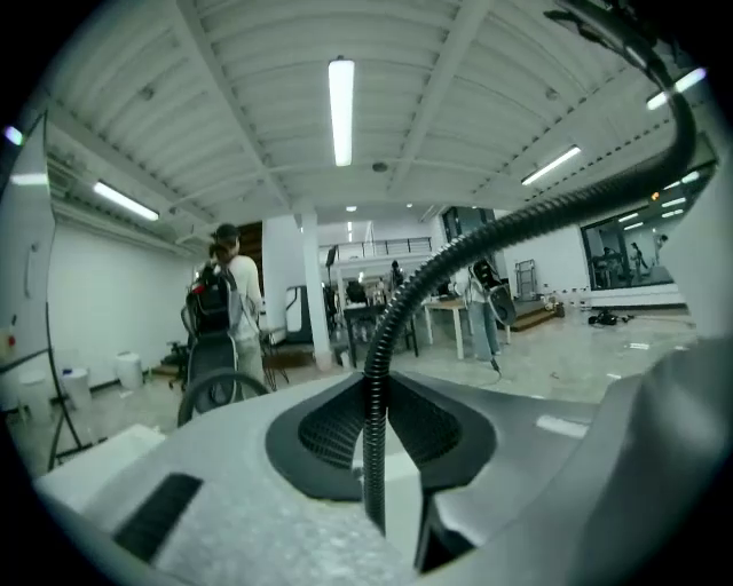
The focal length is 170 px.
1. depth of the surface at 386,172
Roughly 96.7 in
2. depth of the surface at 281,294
Roughly 118.1 in
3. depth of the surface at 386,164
Roughly 72.3 in
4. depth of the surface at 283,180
Roughly 88.2 in
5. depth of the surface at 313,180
Roughly 94.3 in
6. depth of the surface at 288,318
Roughly 117.2 in
